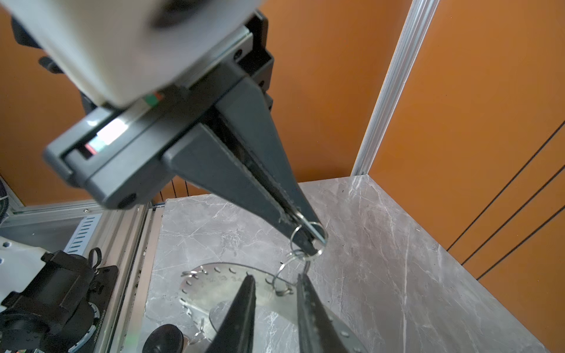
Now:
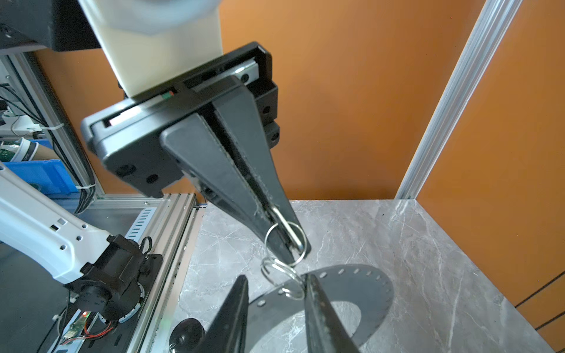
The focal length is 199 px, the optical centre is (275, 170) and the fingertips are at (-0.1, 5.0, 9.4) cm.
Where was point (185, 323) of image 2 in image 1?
[159, 332]
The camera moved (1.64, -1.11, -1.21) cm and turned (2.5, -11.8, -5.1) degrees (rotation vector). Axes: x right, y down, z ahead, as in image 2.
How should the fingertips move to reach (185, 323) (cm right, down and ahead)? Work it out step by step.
Match in image 1: (159, 332)
Lens distortion: small
Without the rotation = (159, 332) rotated by (-2.5, 11.8, 5.1) degrees = (193, 321)
Parallax in x = 193 - 185 = 8 px, too small to triangulate
Depth ≈ 27.3 cm
Right of the camera ≈ -12.4 cm
Down from the camera ≈ 19.8 cm
From the fingertips = (right, down, depth) - fingertips = (-12.4, 19.8, 27.3) - (-0.1, 5.0, 9.4) = (-12.3, 14.8, 17.9) cm
Would closing now pinch that exact spot? no
